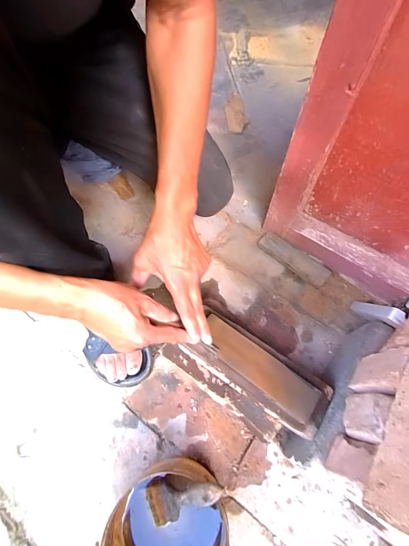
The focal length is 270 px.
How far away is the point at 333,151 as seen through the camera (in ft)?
1.56

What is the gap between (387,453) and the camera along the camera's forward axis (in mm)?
251

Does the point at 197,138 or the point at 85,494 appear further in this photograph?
the point at 85,494

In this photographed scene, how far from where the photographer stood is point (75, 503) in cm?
44.1

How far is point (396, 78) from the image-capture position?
14.09 inches

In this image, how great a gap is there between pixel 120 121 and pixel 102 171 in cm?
13.5

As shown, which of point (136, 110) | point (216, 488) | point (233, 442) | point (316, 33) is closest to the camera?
point (216, 488)

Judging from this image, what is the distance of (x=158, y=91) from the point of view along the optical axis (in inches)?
13.36

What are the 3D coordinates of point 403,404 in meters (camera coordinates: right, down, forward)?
(0.197, 0.130, 0.272)

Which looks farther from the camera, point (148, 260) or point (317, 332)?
point (317, 332)

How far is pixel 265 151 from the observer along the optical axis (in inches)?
31.19

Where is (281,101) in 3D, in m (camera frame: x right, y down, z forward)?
(0.257, -0.566, 0.909)

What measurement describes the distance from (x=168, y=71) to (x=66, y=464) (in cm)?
61.1

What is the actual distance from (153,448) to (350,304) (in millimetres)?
466

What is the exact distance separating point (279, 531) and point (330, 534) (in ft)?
0.25

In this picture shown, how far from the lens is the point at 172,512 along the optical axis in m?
0.37

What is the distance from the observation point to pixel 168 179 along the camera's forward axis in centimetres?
35.3

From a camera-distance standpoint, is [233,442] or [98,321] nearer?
[98,321]

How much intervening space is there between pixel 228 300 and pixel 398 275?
0.34 metres

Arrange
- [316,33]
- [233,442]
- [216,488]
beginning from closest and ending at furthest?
[216,488]
[233,442]
[316,33]

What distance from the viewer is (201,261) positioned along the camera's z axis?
15.39 inches

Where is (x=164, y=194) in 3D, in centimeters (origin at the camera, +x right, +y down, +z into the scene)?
(-5.2, -10.2, 35.6)

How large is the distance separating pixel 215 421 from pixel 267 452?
0.10 metres
